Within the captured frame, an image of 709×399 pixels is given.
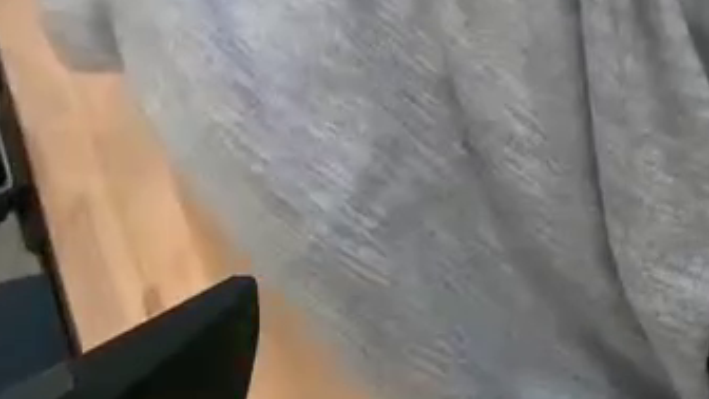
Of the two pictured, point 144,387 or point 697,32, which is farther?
point 697,32

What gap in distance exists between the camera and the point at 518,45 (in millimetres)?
118

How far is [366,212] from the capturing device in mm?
133

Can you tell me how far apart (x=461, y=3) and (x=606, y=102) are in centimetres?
3.3

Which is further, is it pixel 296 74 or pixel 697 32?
pixel 296 74

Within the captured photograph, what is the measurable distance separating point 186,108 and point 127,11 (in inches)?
1.67

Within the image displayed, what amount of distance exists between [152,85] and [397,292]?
0.286 ft

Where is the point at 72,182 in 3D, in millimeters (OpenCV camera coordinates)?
(-122, -7, 316)

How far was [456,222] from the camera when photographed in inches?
5.06

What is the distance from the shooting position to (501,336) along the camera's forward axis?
0.127 metres

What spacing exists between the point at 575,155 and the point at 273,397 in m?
0.137

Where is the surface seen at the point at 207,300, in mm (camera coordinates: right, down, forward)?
(-20, 14, 97)

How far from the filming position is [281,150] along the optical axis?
0.142 meters

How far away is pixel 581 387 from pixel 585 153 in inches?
1.68

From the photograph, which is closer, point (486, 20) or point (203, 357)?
point (203, 357)

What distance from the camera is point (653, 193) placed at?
0.342ft

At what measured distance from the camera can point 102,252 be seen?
297mm

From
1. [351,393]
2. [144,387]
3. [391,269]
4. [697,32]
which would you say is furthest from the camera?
[351,393]

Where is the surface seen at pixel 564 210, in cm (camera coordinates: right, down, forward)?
(3.6, 0.2, 11.5)

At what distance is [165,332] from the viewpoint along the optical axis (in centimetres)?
8.6

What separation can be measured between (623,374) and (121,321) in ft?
0.723

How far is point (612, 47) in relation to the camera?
105mm

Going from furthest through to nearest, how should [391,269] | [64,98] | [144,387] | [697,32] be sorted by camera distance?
[64,98] > [391,269] > [697,32] > [144,387]
